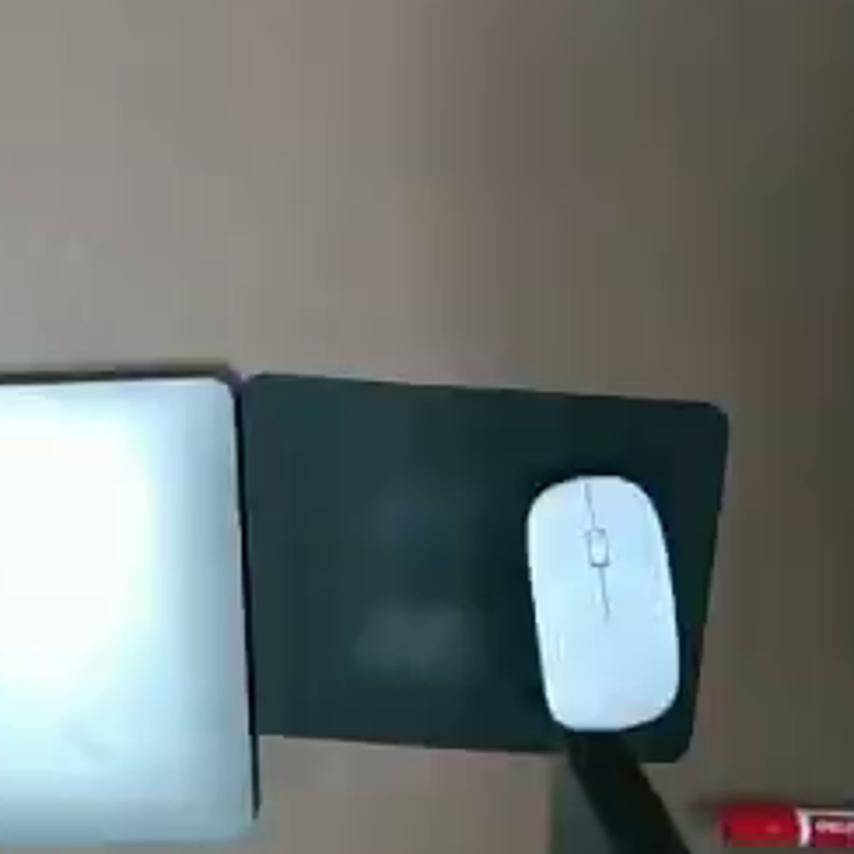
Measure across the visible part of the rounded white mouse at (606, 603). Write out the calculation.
Real span ≈ 5.8 cm
Edge pixels: (533, 613), (672, 595)
Span in pixels = √((672 - 533)² + (613 - 595)²) = 140 px
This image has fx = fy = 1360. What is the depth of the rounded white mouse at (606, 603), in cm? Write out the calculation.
Depth = focal length · real span / span in pixels = 1360 · 5.8 / 140 = 56.3 cm
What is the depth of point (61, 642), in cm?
59.2
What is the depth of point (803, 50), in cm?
55.4
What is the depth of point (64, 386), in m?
0.58
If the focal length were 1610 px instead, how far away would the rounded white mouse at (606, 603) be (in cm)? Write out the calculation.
Depth = focal length · real span / span in pixels = 1610 · 5.8 / 140 = 66.7 cm
